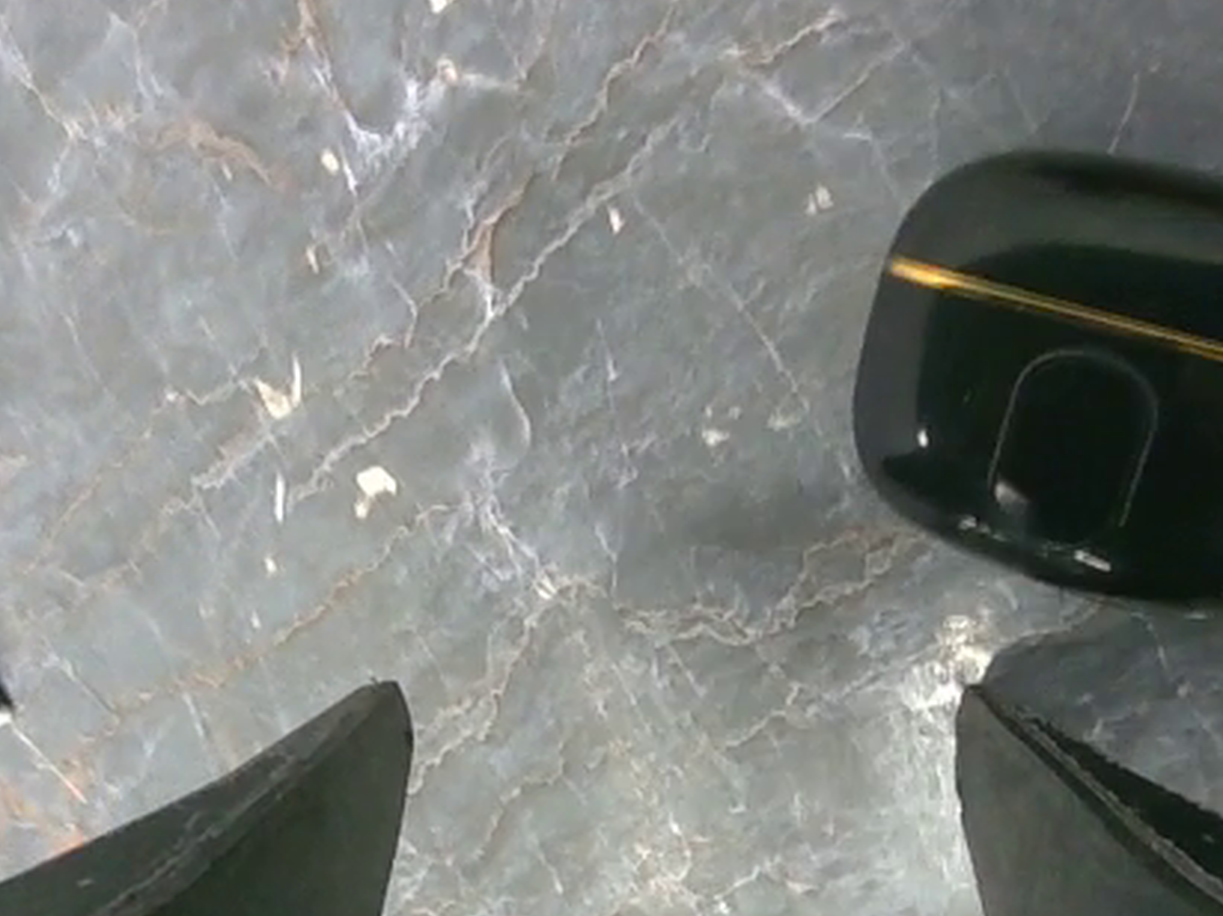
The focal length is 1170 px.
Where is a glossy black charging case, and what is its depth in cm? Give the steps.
Position in the image: (1129, 385)
Edge pixels: (1078, 588), (1182, 170)
Size in pixels = sqrt((1182 - 1078)^2 + (588 - 170)^2) = 431 px
Real size ≈ 4.3 cm
Depth = focal length * real size / size in pixels = 1170 * 4.3 / 431 = 11.7 cm
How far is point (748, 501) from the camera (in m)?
0.161
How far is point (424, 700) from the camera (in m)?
0.199
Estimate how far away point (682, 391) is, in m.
0.162
